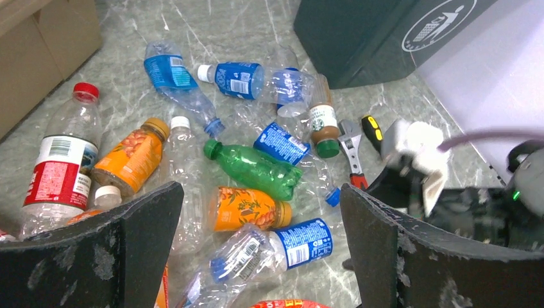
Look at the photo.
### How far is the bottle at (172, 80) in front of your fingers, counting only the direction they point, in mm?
313 millimeters

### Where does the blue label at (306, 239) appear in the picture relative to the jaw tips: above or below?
below

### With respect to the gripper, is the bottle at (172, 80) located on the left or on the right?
left

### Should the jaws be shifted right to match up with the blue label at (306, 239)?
yes

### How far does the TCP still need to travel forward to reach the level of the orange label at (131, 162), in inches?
5.5 inches

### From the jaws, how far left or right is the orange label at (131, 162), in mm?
left 180 millimeters

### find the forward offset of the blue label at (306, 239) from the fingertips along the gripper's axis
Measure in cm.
7.4 centimeters

